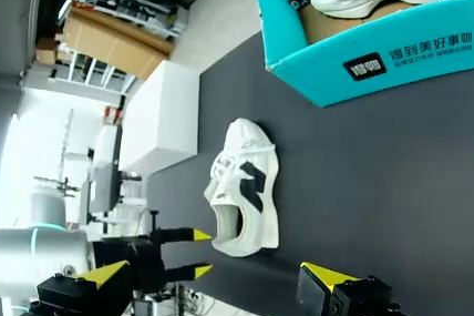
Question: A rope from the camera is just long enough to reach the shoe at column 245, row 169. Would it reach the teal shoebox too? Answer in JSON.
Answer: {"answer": "yes"}

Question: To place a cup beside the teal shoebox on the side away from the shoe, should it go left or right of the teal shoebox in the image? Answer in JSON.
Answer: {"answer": "right"}

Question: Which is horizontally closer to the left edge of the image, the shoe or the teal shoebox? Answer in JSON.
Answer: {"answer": "the shoe"}

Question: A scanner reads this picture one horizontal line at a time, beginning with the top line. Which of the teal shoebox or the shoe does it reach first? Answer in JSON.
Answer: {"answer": "the teal shoebox"}

